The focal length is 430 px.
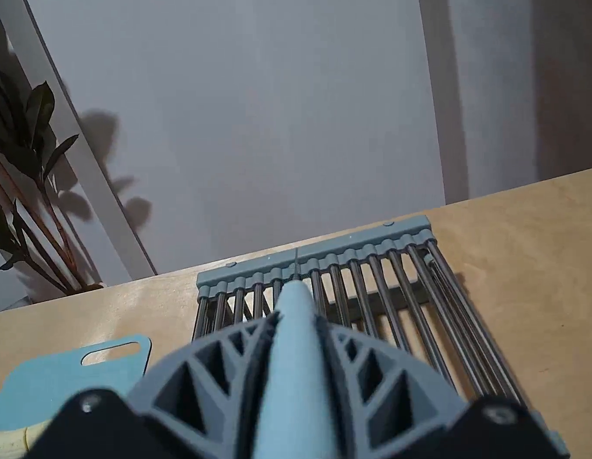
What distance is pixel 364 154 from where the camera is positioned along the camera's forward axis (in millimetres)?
1485

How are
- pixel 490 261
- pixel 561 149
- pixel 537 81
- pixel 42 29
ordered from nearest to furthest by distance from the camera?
pixel 490 261 < pixel 42 29 < pixel 537 81 < pixel 561 149

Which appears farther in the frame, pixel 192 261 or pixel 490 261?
pixel 192 261

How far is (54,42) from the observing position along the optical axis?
1431 mm

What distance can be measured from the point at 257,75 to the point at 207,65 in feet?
0.609

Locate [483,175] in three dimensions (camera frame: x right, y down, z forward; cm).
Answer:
(79.1, -22.2, 174.5)

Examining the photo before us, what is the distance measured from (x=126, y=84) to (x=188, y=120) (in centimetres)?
26.6

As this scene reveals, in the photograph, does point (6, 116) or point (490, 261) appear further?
point (6, 116)

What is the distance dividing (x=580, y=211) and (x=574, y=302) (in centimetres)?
14.5

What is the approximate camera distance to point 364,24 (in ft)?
4.155

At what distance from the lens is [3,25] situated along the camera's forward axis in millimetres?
1217

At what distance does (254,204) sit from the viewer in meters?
1.794

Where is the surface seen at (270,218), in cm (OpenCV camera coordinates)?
(-10.9, -4.2, 183.2)

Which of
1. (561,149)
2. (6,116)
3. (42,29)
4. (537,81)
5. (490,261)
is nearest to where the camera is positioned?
(490,261)

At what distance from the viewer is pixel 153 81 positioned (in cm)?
151.9

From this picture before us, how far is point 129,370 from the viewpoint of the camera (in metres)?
0.434

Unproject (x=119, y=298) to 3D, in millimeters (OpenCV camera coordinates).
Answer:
(-232, 93, 549)

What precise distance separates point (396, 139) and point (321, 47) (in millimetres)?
409

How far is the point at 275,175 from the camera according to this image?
1.727 metres

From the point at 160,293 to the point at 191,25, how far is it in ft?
3.966

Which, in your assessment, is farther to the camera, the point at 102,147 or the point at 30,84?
the point at 102,147

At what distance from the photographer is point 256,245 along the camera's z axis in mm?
1902

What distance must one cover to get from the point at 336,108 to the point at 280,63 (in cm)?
23.6
